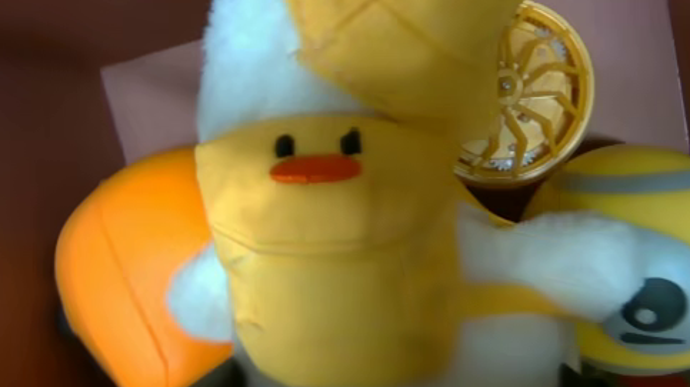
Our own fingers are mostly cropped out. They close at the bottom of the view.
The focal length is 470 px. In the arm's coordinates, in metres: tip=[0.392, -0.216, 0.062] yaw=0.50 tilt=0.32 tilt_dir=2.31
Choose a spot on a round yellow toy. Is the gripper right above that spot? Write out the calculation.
Round yellow toy: pixel (649, 186)
Going straight down, the gripper lands at: (394, 379)
Error right in the image ≈ 0.060 m
Error up in the image ≈ 0.038 m
Image right, in the arm's axes = (cos(yaw), sin(yaw)) = (cos(0.50), sin(0.50)) = (0.878, 0.479)
Image up, in the arm's axes = (-sin(yaw), cos(yaw)) = (-0.479, 0.878)
Move = error right × image right + error up × image up = 0.060 × (0.878, 0.479) + 0.038 × (-0.479, 0.878) = (0.034, 0.062) m
New position = tip + move = (0.392, -0.216) + (0.034, 0.062) = (0.426, -0.154) m
Length of the move = √(0.034² + 0.062²) = 0.071 m
Lined up (within 0.02 m)? 0.071 ≥ 0.02, so no
